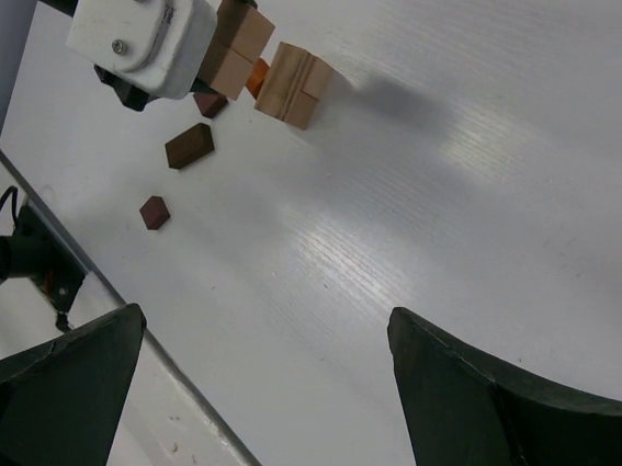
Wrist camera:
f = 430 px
How far would the fingers have to move in a straight line to touch the dark block located at (194, 143) (meters)?
Answer:
roughly 0.356 meters
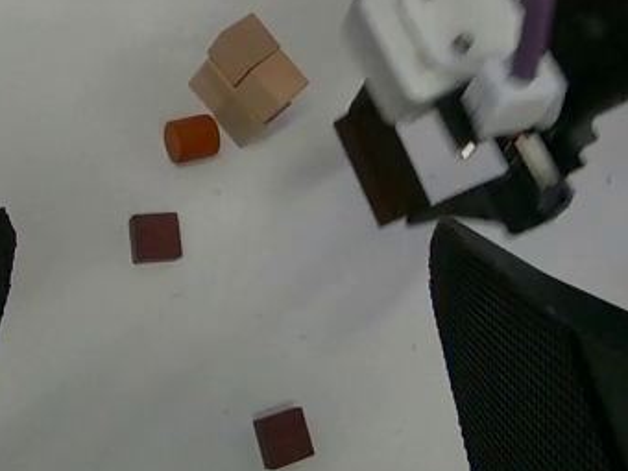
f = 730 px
How far would the fingers have to move in a straight line to touch the orange cylinder located at (193, 137) (meters)?
Answer:
roughly 0.332 meters
